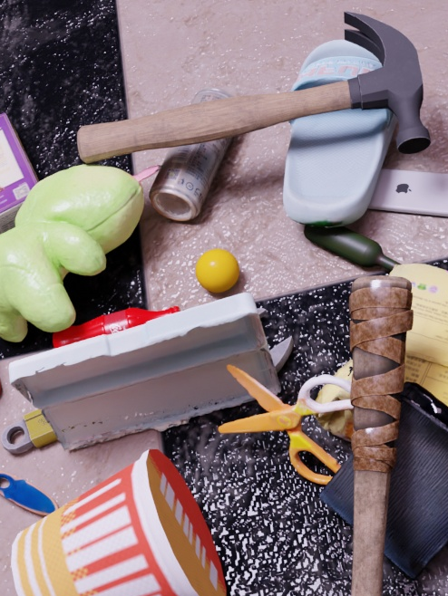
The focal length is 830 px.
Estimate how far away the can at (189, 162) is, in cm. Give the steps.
Endpoints: (225, 91), (168, 219)
Actual span: about 14.0 cm
Span in pixels = sqrt((225 - 168)^2 + (219 - 91)^2) = 140 px
Depth = focal length * actual span / span in pixels = 830 * 14.0 / 140 = 83.0 cm
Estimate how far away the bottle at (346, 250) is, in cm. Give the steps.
Endpoints: (305, 225), (393, 268)
Actual span: about 8.7 cm
Span in pixels = sqrt((393 - 305)^2 + (268 - 225)^2) = 98 px
Depth = focal length * actual span / span in pixels = 830 * 8.7 / 98 = 73.7 cm
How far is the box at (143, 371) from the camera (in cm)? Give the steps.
Endpoints: (11, 386), (261, 311)
Actual span: about 21.1 cm
Span in pixels = sqrt((261 - 11)^2 + (386 - 311)^2) = 261 px
Depth = focal length * actual span / span in pixels = 830 * 21.1 / 261 = 67.1 cm
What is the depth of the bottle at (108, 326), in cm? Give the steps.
Endpoints: (52, 341), (177, 306)
Actual span: about 11.9 cm
Span in pixels = sqrt((177 - 52)^2 + (341 - 306)^2) = 130 px
Depth = focal length * actual span / span in pixels = 830 * 11.9 / 130 = 76.0 cm
